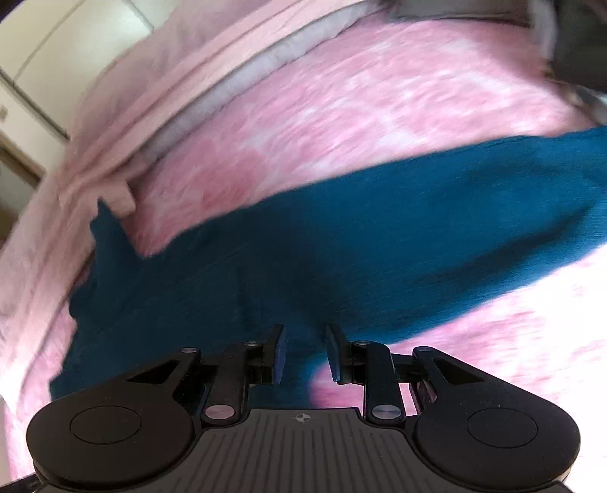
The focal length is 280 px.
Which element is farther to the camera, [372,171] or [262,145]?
[262,145]

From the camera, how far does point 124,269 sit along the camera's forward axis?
0.326m

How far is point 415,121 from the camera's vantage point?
0.808ft

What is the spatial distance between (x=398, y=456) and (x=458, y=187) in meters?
0.205

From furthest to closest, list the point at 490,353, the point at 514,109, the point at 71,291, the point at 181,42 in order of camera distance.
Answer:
the point at 71,291 > the point at 181,42 > the point at 514,109 > the point at 490,353

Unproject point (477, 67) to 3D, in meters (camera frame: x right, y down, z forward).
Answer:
(0.218, -0.250, 0.246)

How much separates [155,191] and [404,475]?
1.623 feet

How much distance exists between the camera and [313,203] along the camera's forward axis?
0.821ft

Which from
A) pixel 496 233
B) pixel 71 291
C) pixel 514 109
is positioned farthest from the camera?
pixel 71 291

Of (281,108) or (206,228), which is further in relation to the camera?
(281,108)

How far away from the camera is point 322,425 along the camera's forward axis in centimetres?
5.4

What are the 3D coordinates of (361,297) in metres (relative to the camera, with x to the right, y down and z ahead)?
(0.038, 0.022, 0.189)

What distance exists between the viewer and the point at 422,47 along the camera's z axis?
30.8 centimetres

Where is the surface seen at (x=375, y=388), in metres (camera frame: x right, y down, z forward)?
(0.019, 0.033, 0.069)

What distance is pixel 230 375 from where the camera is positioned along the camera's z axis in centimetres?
7.4

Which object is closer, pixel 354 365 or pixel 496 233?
pixel 354 365

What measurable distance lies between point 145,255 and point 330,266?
0.272 m

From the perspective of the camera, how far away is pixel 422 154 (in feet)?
0.737

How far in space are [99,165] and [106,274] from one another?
20.4 centimetres

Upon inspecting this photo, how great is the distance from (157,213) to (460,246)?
0.394 meters

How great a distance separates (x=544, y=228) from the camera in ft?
0.479

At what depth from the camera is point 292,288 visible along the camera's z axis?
21.7 cm

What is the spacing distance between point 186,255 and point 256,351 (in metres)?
0.227
